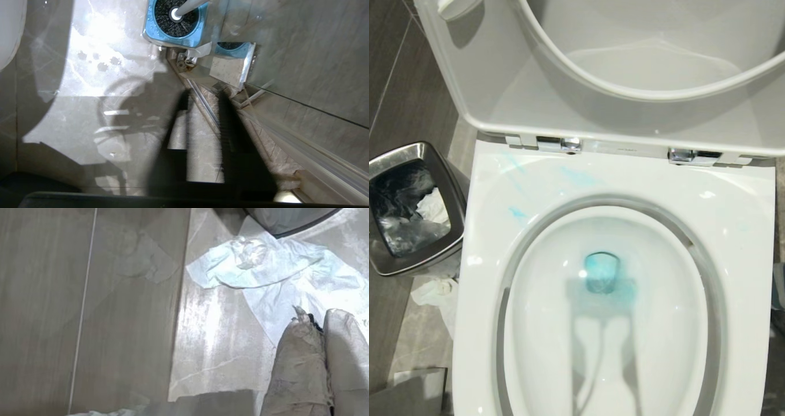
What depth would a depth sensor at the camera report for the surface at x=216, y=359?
63.2 centimetres

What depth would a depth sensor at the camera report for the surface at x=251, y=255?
63.4 centimetres

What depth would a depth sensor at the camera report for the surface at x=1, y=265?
29.7 centimetres

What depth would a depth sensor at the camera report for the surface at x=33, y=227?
32.3 centimetres

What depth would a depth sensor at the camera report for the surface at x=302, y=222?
60.0 centimetres

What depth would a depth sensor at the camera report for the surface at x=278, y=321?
62.0 centimetres

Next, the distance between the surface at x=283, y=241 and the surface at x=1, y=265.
41.8 centimetres

